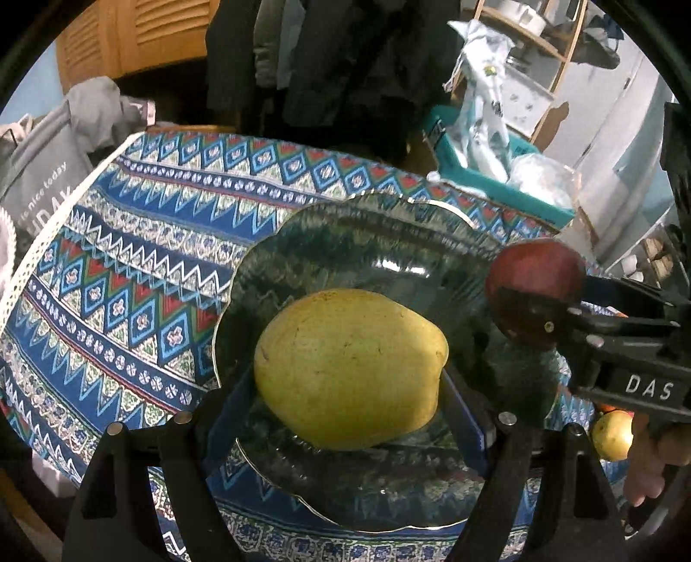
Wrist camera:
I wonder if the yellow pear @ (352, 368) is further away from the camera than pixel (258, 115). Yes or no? No
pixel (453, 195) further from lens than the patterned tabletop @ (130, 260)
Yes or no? Yes
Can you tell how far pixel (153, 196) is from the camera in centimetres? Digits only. 22.9
